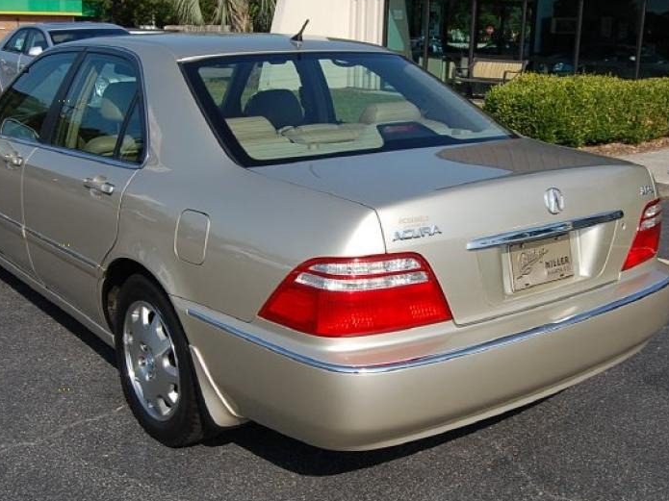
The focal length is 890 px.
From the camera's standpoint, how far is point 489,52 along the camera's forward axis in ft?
59.2

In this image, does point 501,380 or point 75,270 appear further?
point 75,270

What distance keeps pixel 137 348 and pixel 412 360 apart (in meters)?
1.39

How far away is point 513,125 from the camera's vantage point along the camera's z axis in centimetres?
1110

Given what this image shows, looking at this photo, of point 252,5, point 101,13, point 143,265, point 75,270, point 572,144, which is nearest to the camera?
point 143,265

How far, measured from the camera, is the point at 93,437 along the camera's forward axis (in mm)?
3715

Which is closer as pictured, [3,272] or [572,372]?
[572,372]

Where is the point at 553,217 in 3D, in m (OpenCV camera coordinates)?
(0.78, -0.12, 3.14)

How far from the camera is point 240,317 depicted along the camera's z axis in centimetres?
300

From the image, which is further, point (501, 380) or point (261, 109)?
point (261, 109)

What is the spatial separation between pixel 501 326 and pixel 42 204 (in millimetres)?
2387

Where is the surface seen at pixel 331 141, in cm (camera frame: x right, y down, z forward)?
(-1, -44, 358)

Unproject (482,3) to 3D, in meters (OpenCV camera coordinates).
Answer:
(2.99, -4.99, 18.02)

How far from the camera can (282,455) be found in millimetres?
3547

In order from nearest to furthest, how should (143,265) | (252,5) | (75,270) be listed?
(143,265), (75,270), (252,5)

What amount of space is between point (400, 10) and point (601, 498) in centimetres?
1734

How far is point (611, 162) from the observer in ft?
11.8

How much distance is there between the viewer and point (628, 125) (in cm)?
1172

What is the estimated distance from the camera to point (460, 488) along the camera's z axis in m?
3.31

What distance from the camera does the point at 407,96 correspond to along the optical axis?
162 inches

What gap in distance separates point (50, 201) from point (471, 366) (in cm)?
229

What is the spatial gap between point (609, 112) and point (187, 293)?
30.6 ft

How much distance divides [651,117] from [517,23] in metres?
5.98
